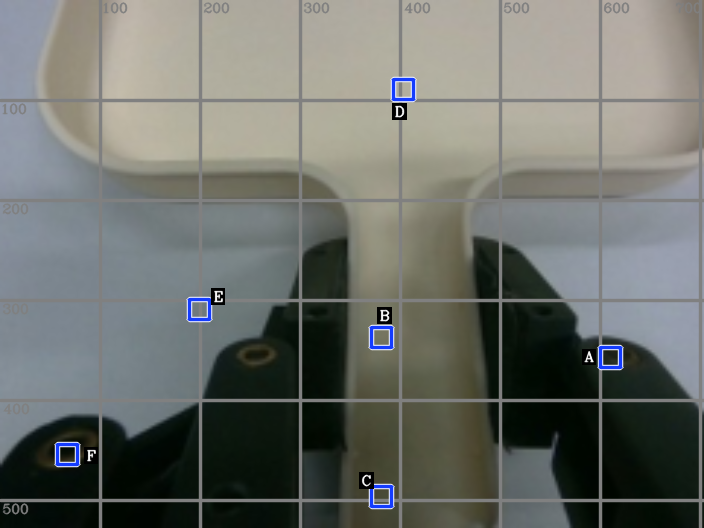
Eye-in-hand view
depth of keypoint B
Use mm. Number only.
101

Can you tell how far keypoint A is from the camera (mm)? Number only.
67

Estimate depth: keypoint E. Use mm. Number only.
100

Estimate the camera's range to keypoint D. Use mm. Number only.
129

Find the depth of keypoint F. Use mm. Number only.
58

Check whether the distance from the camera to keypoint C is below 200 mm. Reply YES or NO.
YES.

